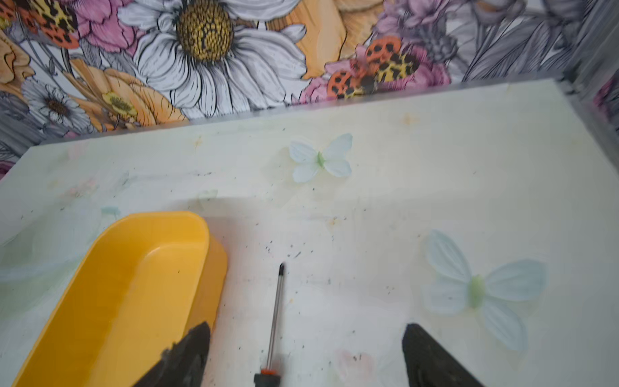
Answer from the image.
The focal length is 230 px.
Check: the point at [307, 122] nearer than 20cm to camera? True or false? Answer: False.
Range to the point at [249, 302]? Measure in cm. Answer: ~25.7cm.
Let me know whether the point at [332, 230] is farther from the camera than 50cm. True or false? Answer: False.
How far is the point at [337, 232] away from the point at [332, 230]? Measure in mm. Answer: ~6mm.
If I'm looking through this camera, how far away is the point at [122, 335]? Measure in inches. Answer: ~10.4in.
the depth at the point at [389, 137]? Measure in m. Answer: ~0.350m.
